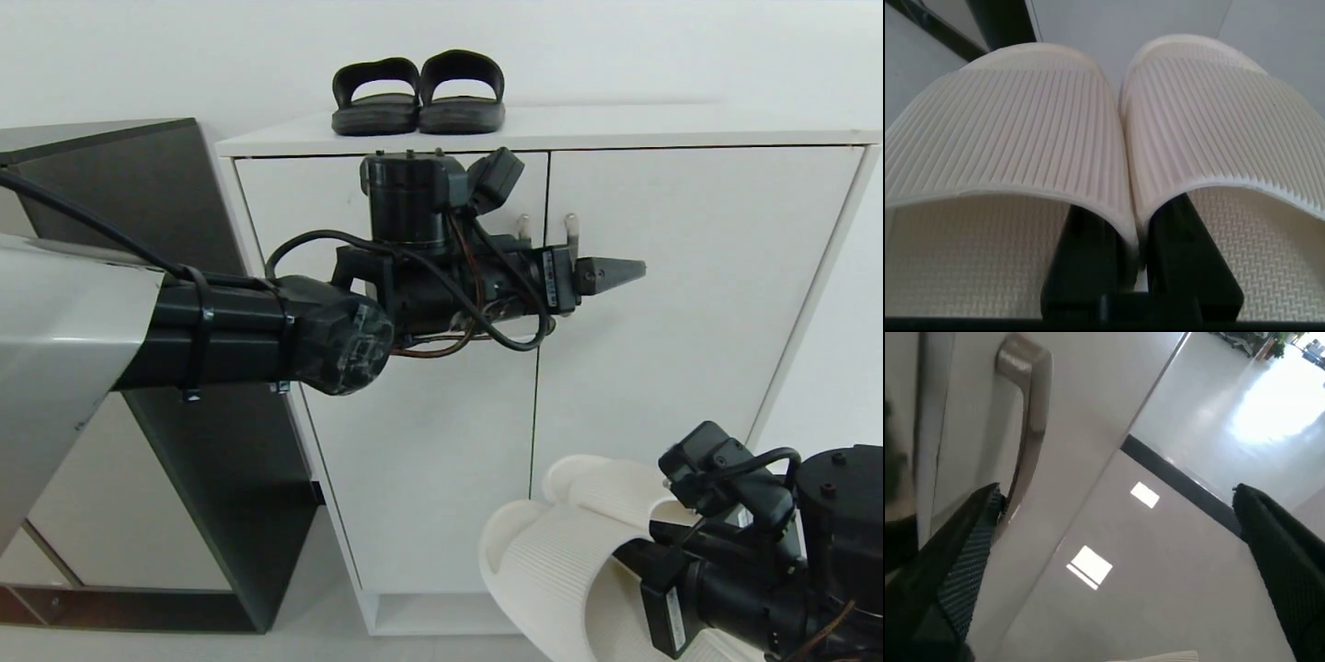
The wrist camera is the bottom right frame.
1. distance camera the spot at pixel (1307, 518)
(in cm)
It's roughly 135.4 centimeters from the lens.
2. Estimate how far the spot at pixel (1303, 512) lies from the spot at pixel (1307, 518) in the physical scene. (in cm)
Just about 2.7 centimeters.
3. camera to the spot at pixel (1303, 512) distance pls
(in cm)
Around 136.1 centimeters.
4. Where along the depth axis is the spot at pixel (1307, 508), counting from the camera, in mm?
The spot at pixel (1307, 508) sits about 1350 millimeters away.
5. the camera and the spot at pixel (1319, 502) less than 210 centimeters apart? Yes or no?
Yes
